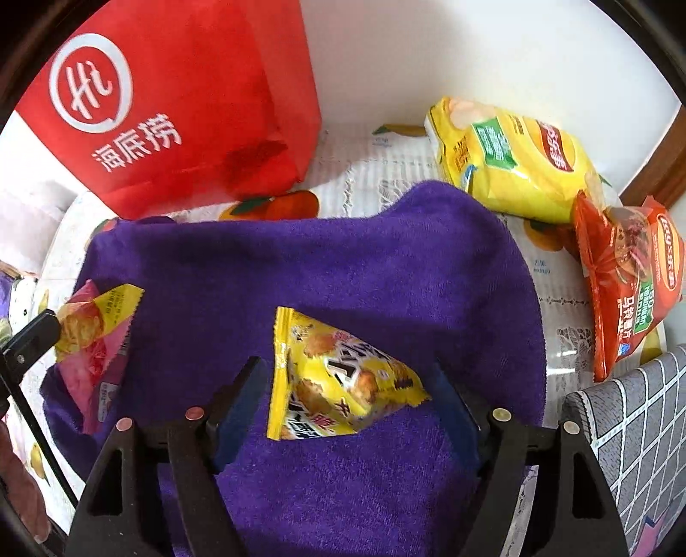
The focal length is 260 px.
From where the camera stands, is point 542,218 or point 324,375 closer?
point 324,375

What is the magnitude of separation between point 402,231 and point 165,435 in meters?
0.14

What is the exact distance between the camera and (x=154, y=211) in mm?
185

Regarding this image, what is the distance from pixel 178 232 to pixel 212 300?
51mm

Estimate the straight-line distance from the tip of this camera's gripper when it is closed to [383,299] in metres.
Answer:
0.04

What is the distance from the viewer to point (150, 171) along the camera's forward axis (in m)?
0.14

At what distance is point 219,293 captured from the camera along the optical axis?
15.3 centimetres

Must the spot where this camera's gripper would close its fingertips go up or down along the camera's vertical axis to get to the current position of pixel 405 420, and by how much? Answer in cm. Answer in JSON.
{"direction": "down", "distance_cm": 3.0}

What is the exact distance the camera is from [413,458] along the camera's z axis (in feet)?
0.37

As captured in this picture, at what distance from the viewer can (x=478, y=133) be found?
0.447ft

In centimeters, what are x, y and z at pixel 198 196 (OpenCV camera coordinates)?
(-11.9, -7.5, 17.6)

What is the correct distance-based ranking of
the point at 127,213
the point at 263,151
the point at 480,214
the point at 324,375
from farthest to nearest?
1. the point at 127,213
2. the point at 263,151
3. the point at 480,214
4. the point at 324,375

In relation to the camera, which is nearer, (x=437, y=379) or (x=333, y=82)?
(x=437, y=379)

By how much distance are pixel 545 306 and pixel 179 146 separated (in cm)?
26.5

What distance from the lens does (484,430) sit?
64 mm

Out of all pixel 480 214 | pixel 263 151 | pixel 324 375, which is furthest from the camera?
pixel 263 151

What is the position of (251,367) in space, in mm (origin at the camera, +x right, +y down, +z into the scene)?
(-38, 30, 97)

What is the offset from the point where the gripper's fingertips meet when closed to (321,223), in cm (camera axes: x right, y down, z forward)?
(-1.5, -7.3, 0.7)

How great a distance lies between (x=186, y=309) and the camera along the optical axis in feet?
0.50

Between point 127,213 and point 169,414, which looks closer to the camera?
point 169,414

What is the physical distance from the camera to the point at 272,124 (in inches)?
4.96

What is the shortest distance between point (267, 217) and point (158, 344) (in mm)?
123

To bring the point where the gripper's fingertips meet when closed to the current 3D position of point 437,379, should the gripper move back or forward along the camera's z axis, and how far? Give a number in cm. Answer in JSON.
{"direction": "back", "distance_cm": 3.2}

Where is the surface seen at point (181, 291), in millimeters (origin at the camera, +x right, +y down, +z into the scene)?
(-115, 0, 156)

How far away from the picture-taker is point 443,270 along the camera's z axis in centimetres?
12.6

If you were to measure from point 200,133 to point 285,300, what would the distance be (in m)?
0.12
